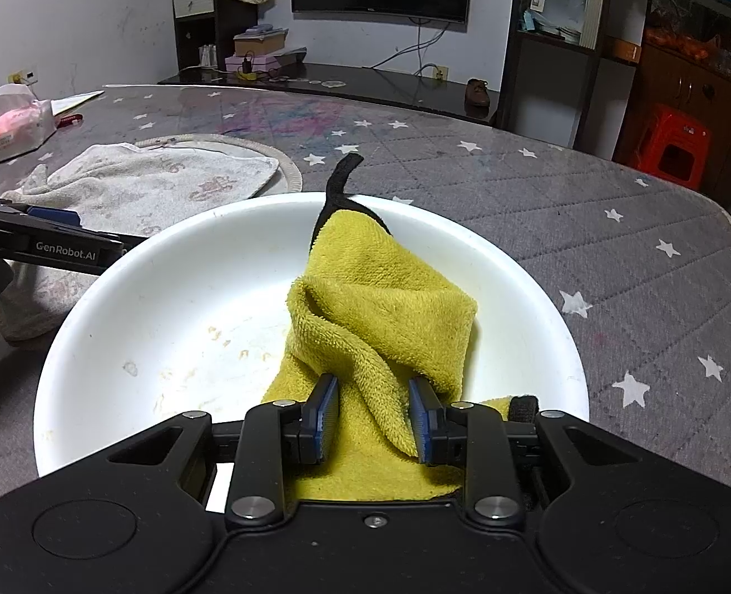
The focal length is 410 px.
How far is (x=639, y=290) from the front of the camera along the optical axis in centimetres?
25.0

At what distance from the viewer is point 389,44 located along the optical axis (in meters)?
2.061

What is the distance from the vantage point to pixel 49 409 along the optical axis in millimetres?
126

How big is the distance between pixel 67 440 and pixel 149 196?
0.869ft

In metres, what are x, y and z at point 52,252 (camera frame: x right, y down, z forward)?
(-0.159, -0.021, 0.166)

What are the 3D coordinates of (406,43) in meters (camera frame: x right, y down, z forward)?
(0.227, -1.425, 2.023)

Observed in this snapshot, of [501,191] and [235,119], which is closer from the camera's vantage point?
[501,191]

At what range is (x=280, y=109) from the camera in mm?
492

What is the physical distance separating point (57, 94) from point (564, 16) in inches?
100.13

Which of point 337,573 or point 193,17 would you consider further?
point 193,17

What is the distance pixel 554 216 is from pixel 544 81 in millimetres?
1889

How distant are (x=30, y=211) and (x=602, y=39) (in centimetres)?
192.5

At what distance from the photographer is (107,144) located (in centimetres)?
41.6

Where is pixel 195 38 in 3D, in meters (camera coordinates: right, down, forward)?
(-1.144, -1.699, 2.199)

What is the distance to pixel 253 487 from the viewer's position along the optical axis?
0.062 meters

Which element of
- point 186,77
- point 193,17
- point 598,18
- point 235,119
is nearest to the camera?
point 235,119

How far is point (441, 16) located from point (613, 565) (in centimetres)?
237.3

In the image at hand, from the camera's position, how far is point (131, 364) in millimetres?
178

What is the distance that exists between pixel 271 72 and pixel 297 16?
0.461m

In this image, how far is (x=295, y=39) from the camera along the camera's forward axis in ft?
7.390

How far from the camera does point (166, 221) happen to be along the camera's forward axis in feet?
0.981

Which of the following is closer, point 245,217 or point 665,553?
point 665,553

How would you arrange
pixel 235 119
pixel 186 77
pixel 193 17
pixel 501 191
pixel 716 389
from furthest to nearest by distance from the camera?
pixel 186 77
pixel 193 17
pixel 235 119
pixel 501 191
pixel 716 389
